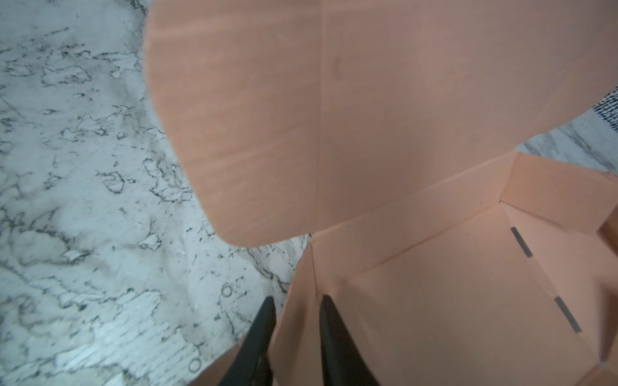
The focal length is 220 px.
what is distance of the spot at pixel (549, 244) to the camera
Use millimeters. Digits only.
150
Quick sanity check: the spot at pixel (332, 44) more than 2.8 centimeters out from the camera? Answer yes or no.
yes
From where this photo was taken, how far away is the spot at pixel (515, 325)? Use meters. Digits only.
0.124
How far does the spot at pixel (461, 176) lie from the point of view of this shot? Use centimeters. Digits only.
11.4
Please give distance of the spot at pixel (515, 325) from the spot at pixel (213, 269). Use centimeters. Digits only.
17.3
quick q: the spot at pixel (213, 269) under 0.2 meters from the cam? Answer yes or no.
yes
